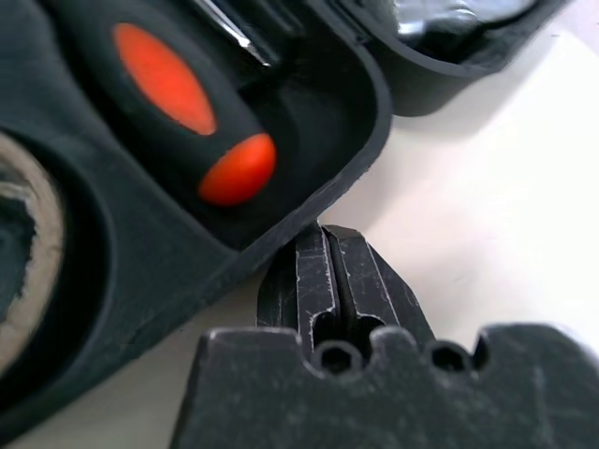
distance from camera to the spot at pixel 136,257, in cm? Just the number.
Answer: 7
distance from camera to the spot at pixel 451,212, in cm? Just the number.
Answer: 12
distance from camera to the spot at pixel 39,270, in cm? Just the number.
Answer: 6
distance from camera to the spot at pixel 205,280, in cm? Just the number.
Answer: 7
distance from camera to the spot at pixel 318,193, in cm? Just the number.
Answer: 8
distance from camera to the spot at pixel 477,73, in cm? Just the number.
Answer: 11
